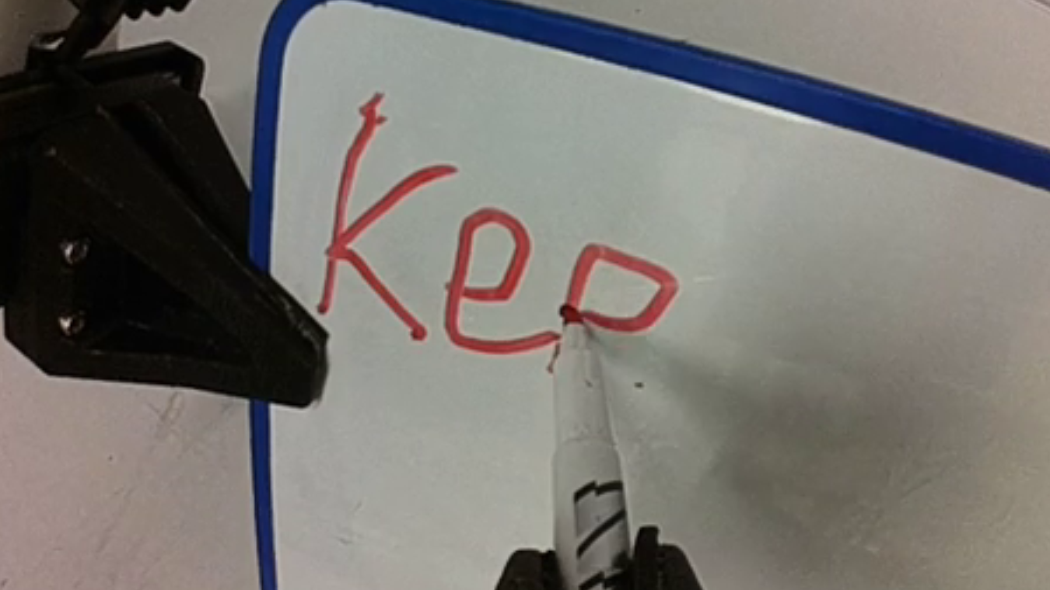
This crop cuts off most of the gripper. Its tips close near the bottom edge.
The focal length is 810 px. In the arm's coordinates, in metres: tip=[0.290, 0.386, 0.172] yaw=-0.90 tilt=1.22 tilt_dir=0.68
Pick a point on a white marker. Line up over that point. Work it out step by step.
White marker: at (591, 469)
Going straight down, the gripper lands at: (610, 582)
Error right in the image ≈ -0.002 m
Error up in the image ≈ 0.017 m
Image right, in the arm's axes = (cos(yaw), sin(yaw)) = (cos(-0.90), sin(-0.90)) = (0.622, -0.783)
Image up, in the arm's axes = (-sin(yaw), cos(yaw)) = (0.783, 0.622)
Move = error right * image right + error up * image up = -0.002 * (0.622, -0.783) + 0.017 * (0.783, 0.622) = (0.012, 0.012) m
Target = tip + move = (0.290, 0.386) + (0.012, 0.012) = (0.302, 0.398) m
Distance to move = sqrt(0.012^2 + 0.012^2) = 0.017 m
Already lined up (within 0.02 m)? 0.017 < 0.02, so yes
